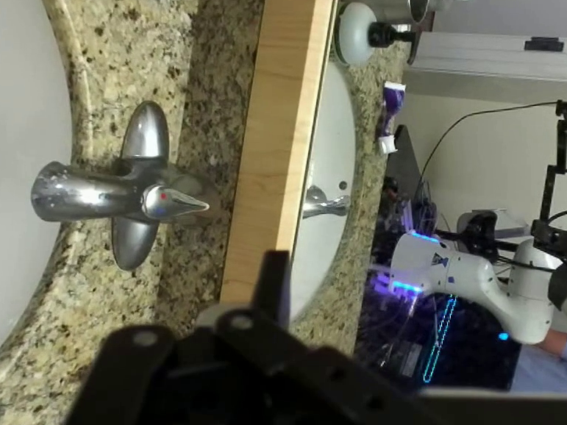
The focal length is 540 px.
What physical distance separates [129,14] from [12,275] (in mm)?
249

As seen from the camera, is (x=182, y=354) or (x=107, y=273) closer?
(x=182, y=354)

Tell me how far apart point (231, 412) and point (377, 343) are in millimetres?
1350

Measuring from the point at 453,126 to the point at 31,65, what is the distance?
194.3 centimetres

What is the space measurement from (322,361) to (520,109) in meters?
2.17

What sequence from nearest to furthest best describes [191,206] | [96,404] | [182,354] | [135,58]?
1. [96,404]
2. [182,354]
3. [191,206]
4. [135,58]

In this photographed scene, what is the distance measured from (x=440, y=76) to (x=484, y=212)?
21.51 inches

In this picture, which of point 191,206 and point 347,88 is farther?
point 347,88

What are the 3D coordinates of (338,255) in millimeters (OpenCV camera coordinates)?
(98, 76, 944)

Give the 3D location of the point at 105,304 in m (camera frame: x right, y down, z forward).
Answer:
(-0.169, 0.088, 0.540)

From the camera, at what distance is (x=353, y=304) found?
1057 mm

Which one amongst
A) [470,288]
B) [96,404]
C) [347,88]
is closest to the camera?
[96,404]

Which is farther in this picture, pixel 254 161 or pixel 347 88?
pixel 347 88

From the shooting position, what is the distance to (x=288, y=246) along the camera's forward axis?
1.687 feet

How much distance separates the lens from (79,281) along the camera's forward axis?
51.0 cm

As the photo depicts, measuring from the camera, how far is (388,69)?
0.95 meters

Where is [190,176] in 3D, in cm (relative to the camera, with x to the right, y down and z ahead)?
(-7.9, -3.1, 47.5)

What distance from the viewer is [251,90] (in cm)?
52.5

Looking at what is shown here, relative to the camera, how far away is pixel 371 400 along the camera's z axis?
8.4 centimetres

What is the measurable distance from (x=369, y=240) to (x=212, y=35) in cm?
60.9

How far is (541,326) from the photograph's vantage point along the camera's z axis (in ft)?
4.02

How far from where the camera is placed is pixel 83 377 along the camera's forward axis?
535 millimetres

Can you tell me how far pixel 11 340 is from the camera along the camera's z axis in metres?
0.48
